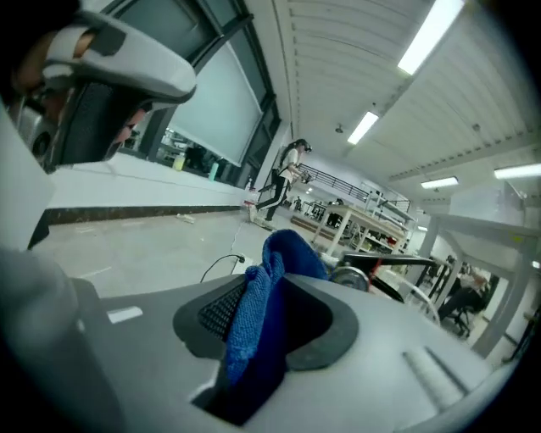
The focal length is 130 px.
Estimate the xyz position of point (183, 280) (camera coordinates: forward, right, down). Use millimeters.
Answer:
(464, -376, 283)

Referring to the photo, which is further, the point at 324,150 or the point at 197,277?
the point at 324,150

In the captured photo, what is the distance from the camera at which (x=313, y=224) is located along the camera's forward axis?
3.422 meters

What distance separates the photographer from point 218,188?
4.793 ft

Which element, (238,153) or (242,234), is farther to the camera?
(238,153)

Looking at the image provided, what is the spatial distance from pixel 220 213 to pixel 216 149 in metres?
0.884

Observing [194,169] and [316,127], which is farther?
[316,127]

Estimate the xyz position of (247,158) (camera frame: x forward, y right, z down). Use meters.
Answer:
(2.204, -0.425, -1.070)

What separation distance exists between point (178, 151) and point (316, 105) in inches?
110.39

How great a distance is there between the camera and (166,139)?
2.854 ft

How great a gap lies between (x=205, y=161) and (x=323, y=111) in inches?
105.19

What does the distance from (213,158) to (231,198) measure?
0.630 m

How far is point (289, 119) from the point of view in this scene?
2.690m

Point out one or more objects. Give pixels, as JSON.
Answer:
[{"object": "cloth", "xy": [256, 314]}]

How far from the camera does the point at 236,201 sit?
2022 mm

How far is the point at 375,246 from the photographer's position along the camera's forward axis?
3.212 meters

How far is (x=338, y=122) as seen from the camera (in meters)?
2.349

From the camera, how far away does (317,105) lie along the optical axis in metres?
2.130
